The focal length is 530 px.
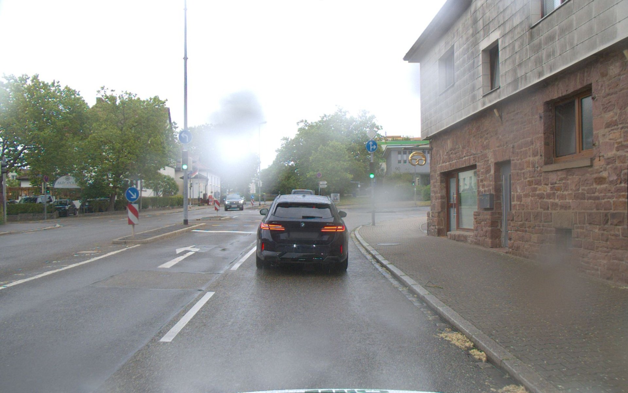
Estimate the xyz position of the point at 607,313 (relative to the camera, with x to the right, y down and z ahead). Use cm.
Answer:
(342, 136, 628)

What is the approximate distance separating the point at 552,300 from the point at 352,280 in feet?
12.1

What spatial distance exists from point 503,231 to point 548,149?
2989mm

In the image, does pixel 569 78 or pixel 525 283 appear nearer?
pixel 525 283

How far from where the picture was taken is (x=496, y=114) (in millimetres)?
12998

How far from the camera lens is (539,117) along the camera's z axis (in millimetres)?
10935

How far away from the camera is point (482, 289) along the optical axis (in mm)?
8284

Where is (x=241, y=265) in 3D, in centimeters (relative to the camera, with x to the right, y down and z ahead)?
(-158, 140, 1080)

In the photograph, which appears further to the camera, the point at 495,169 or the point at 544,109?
the point at 495,169

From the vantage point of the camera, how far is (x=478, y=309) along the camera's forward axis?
22.3 feet

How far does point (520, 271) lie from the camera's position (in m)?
9.66

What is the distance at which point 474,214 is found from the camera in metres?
14.1

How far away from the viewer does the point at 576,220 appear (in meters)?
9.37

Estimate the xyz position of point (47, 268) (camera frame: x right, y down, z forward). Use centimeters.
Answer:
(-533, 140, 1039)

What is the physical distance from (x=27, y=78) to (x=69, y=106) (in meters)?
5.23

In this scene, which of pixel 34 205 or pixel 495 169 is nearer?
pixel 495 169

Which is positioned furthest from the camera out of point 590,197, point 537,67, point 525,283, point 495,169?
point 495,169

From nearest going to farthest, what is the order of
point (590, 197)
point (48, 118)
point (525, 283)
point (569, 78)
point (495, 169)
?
point (525, 283)
point (590, 197)
point (569, 78)
point (495, 169)
point (48, 118)

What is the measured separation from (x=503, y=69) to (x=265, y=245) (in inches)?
264

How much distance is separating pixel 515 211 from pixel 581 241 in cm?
263

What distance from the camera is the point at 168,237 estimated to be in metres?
17.6

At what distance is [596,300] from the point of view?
7.08 metres

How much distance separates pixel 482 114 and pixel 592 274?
19.8 feet
